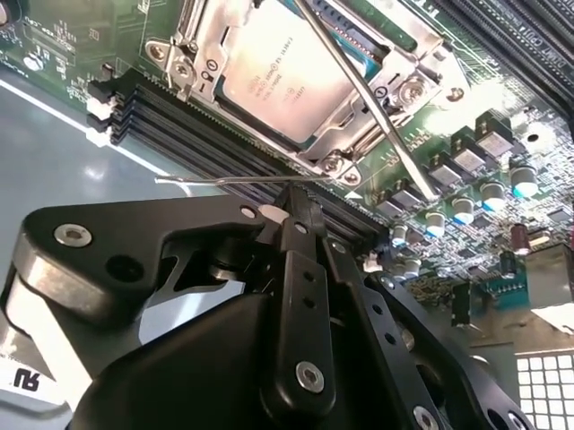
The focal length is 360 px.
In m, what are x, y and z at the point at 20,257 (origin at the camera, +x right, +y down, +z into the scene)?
(-0.049, 0.008, 0.064)

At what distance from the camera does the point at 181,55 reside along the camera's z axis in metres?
0.128

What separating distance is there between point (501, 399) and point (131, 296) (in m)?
0.090

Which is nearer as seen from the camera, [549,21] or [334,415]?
[334,415]

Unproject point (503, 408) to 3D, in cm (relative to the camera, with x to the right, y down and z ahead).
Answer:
(5.2, 4.6, 8.4)

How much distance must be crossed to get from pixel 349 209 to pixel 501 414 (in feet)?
0.353

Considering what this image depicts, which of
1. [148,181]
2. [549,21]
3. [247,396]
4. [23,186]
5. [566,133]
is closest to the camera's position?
[247,396]

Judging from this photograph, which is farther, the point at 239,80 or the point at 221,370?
the point at 239,80

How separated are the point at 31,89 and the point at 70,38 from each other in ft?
0.154

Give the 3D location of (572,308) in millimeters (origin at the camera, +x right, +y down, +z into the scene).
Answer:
(115, 38, 140)

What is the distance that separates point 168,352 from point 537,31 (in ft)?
0.392

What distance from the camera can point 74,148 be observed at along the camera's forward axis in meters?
0.172

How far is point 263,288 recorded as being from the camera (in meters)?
0.098

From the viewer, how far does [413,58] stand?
0.107m

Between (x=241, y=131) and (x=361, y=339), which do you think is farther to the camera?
(x=241, y=131)

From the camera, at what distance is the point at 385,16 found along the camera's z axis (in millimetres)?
102

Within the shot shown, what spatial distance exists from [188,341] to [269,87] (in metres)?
0.092

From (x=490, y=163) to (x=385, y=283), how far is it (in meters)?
0.063

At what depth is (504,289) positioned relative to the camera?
18.3 cm

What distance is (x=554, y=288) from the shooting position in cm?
14.7

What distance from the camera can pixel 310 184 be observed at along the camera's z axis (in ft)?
0.559

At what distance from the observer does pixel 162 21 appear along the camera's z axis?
0.125m

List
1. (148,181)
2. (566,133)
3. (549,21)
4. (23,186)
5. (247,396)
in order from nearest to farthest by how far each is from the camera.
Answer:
(247,396) → (549,21) → (566,133) → (23,186) → (148,181)
